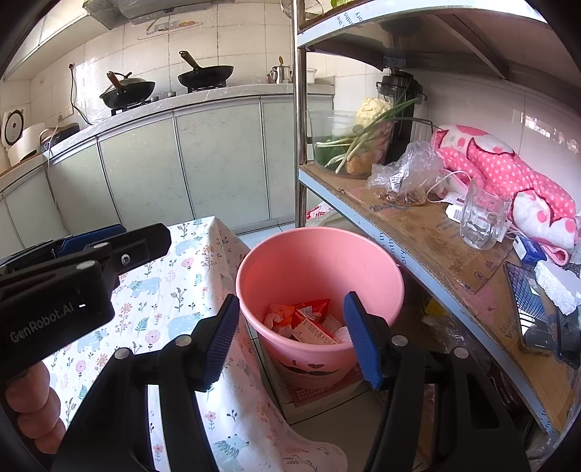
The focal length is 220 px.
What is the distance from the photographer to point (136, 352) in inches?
7.73

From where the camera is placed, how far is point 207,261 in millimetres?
323

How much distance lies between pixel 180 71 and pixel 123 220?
1.023 meters

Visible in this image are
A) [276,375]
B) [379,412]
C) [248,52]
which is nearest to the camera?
[276,375]

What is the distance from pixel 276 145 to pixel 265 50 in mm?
871

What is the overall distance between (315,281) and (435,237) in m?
0.237

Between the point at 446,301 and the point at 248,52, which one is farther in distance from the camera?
the point at 248,52

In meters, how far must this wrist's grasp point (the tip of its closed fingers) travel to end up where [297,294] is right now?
0.318

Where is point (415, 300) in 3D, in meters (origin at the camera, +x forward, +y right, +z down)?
(0.576, 0.373, 0.180)

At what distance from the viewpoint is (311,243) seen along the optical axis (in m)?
0.388

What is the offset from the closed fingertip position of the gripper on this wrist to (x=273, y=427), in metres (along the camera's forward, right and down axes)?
(0.030, -0.018, 0.145)

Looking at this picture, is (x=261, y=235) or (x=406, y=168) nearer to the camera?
(x=406, y=168)

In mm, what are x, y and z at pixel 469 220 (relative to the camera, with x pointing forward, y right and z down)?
(257, 269, -29)

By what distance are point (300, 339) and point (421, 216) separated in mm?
299

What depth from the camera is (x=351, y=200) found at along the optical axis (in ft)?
1.389

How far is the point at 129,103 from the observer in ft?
2.573

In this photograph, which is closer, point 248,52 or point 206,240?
point 206,240

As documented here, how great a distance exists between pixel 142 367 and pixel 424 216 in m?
0.415

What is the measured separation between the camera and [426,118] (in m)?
0.545

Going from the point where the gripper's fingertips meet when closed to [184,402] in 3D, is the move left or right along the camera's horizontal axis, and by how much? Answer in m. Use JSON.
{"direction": "left", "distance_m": 0.031}

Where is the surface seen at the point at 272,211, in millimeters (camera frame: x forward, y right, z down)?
(1228, -106, -160)

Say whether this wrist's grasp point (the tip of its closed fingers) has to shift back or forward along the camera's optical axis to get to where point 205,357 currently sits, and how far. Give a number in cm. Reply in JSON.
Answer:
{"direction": "back", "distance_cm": 6.3}

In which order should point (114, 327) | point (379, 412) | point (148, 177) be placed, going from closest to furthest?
point (114, 327) → point (379, 412) → point (148, 177)

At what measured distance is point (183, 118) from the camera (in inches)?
31.00

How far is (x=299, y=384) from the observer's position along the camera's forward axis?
1.127 feet

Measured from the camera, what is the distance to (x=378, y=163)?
19.25 inches

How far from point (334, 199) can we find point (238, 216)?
2.585 feet
